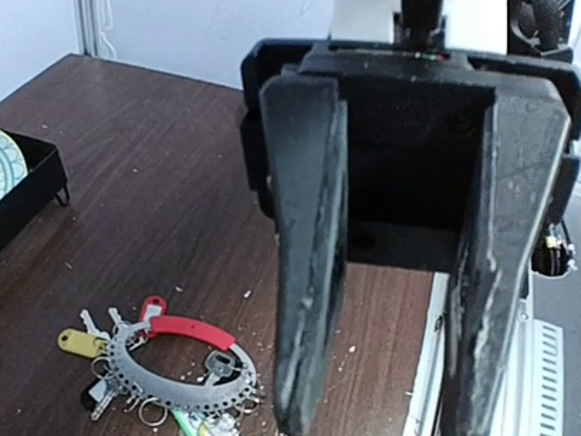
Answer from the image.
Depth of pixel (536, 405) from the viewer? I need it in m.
0.405 m

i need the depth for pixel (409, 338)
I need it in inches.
17.8 in

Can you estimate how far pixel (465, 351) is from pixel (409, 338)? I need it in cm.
39.6 cm

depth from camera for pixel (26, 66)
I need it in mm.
714 mm

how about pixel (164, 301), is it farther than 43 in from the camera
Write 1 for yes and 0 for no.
0

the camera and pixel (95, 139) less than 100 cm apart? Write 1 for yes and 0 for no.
1

